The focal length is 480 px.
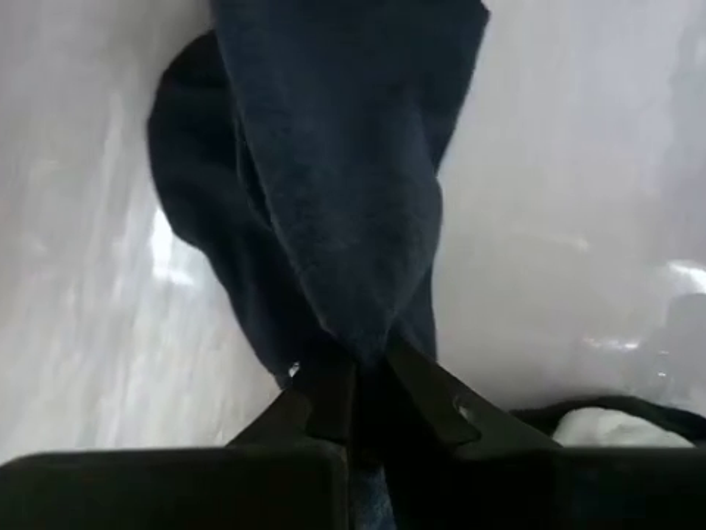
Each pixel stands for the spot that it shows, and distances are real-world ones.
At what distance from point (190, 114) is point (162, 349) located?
13.1 centimetres

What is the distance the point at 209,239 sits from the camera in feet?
0.79

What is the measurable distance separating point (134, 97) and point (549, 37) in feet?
0.83

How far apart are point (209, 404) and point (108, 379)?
5.9 centimetres

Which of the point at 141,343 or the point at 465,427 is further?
the point at 141,343

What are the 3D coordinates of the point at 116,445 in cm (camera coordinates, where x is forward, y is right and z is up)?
(26.0, -13.5, -10.3)

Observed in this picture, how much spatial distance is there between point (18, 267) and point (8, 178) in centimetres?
4.8

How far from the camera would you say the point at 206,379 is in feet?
0.88

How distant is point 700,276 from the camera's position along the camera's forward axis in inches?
12.88

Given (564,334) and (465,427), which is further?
(564,334)

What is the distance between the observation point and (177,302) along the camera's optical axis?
0.26m

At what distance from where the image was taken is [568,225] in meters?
0.31

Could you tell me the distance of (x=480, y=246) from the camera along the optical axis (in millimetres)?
298

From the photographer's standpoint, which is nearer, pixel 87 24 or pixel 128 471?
pixel 128 471

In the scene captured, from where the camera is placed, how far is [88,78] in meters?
0.25

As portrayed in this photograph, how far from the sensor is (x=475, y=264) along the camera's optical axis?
11.70 inches

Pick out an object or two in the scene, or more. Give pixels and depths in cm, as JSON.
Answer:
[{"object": "garment", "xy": [339, 346], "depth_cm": 9.5}]

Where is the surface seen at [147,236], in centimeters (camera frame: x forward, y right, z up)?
(26.0, -11.6, 1.6)
